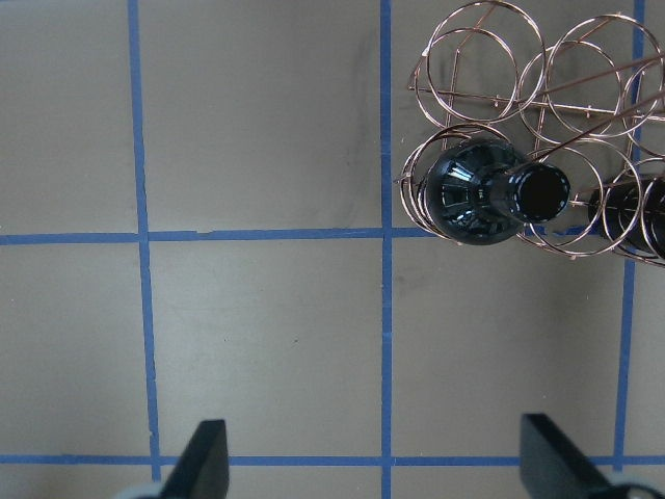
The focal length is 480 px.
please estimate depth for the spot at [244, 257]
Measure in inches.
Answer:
roughly 19.2 inches
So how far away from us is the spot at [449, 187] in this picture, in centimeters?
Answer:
roughly 30.7 centimeters
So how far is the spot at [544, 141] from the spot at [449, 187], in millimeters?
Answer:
roughly 217 millimeters
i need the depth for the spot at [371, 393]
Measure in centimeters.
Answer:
roughly 49.7 centimeters
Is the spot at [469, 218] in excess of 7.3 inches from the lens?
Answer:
yes
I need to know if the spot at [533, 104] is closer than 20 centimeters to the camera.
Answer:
no
